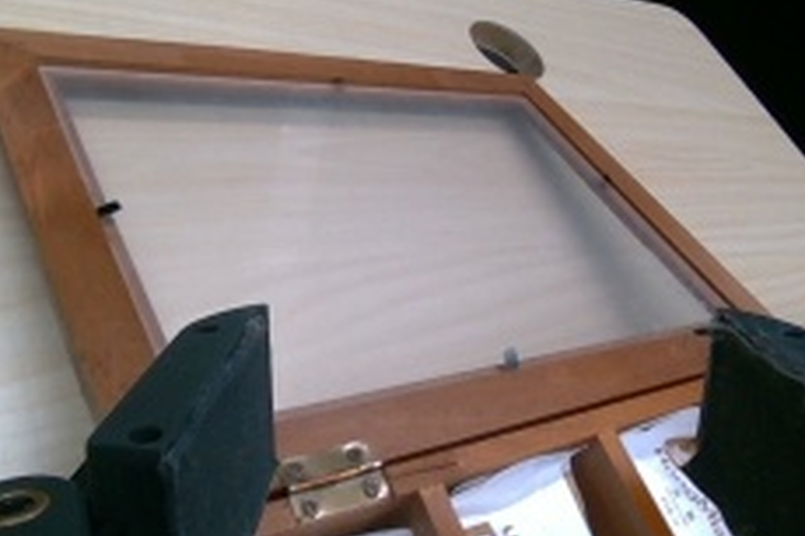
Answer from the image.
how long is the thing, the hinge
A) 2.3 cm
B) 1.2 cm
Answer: A
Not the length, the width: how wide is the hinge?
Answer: 1.4 cm
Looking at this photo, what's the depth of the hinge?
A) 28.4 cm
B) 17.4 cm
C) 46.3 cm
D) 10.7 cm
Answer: B
